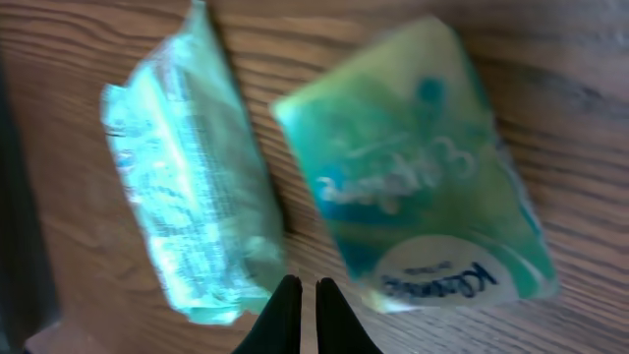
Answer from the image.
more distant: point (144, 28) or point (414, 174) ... Point (144, 28).
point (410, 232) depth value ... 8.5cm.
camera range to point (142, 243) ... 20.8cm.
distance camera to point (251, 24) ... 12.4cm.
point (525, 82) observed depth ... 8.8cm.
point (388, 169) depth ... 8.4cm.
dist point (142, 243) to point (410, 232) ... 18.6cm.
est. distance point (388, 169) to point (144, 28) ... 14.1cm.
